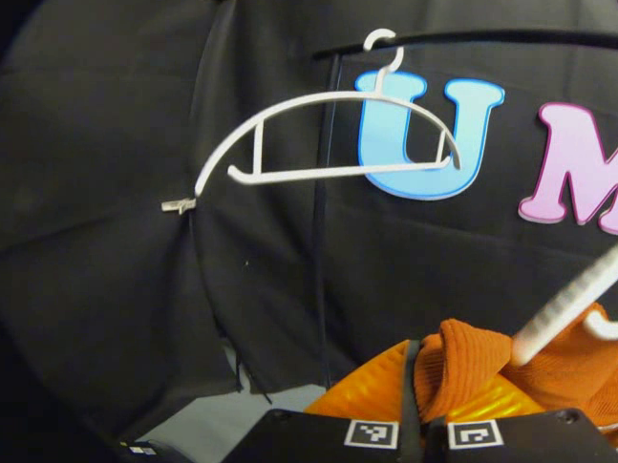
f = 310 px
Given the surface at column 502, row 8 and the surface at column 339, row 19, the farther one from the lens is the surface at column 339, row 19.
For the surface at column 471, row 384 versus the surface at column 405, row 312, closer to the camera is the surface at column 471, row 384.
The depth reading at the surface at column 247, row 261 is 956 millimetres.
